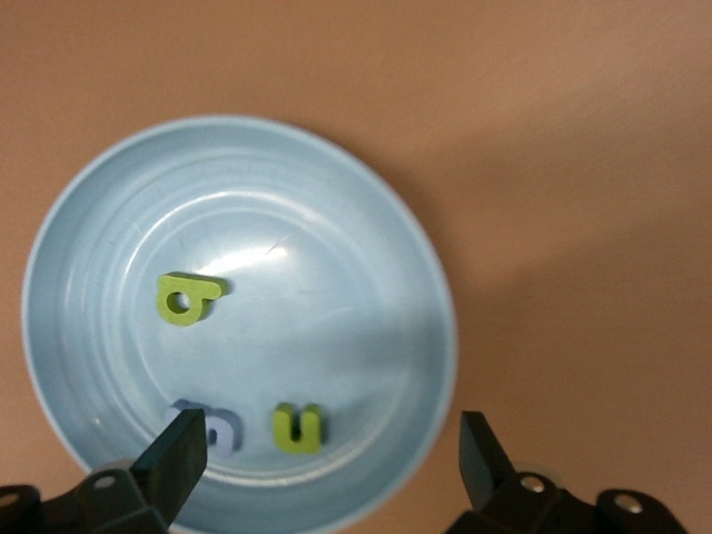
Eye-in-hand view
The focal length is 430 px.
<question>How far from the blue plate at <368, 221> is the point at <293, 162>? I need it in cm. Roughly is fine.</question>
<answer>4 centimeters</answer>
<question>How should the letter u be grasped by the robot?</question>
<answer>Gently, by its opposite sides.</answer>
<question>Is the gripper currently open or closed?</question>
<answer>The gripper is open.</answer>
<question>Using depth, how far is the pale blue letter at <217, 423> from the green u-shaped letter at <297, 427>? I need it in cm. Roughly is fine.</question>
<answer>4 centimeters</answer>
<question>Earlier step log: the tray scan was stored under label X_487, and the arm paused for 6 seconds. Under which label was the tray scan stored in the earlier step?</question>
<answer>The tray scan was stored under label X_487.</answer>
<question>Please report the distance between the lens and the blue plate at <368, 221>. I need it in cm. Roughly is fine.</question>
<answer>19 centimeters</answer>
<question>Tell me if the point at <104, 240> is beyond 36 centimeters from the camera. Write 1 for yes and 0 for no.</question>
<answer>0</answer>
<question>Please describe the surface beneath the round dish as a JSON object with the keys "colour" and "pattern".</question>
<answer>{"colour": "orange-brown", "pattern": "plain"}</answer>
